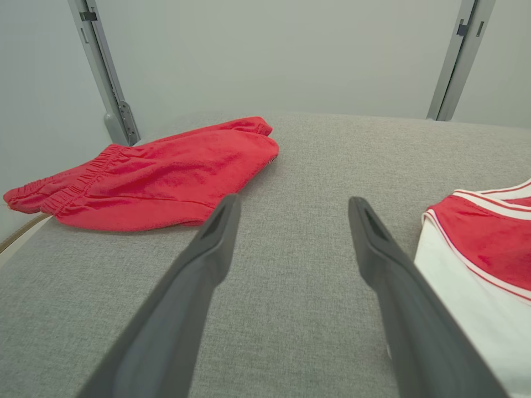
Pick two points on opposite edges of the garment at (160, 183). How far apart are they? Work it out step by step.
True size: about 27.4 cm
Edges: (20, 211), (270, 162)
Apparent size = sqrt((270 - 20)^2 + (211 - 162)^2) = 255 px
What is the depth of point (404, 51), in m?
0.712
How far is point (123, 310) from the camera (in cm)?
18.9
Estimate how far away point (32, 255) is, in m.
0.233
